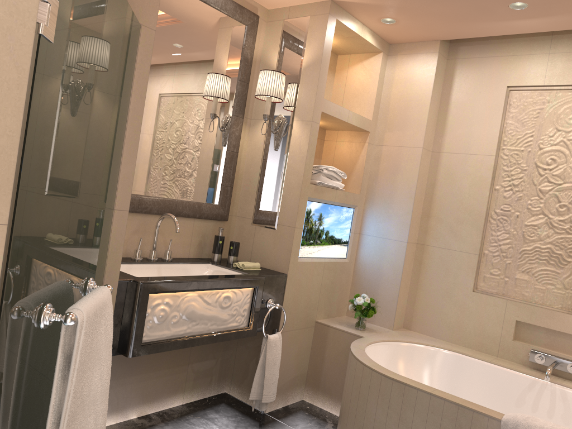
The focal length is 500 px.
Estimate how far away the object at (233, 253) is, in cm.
302.6
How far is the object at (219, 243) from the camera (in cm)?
301.4
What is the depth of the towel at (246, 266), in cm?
293.1
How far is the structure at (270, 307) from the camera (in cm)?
283.8
